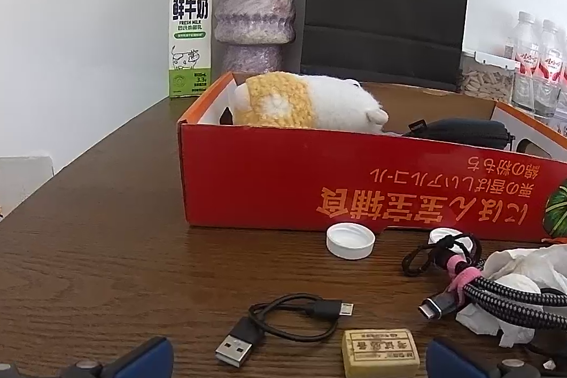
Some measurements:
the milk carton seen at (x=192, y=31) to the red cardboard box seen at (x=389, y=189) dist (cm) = 50.7
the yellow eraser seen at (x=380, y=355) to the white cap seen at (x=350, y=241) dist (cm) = 9.5
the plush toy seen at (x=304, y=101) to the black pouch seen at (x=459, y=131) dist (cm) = 11.7
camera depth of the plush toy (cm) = 28.3
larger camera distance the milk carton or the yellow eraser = milk carton
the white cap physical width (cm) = 3.0
